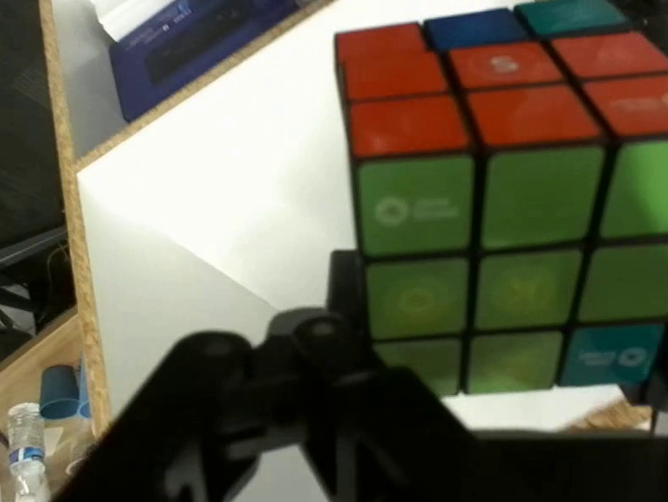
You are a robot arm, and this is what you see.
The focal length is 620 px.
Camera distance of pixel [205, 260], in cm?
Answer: about 50.1cm
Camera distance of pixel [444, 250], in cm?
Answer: about 11.0cm
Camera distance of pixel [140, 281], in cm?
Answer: about 41.2cm
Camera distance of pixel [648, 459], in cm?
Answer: about 8.7cm
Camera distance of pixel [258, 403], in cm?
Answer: about 11.3cm
